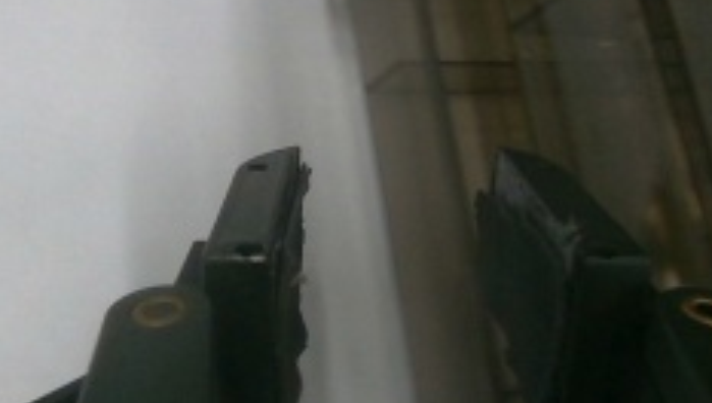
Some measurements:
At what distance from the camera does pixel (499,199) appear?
3.7 in
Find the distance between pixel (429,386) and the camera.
5.6 in
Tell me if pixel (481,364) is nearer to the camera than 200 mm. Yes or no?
Yes
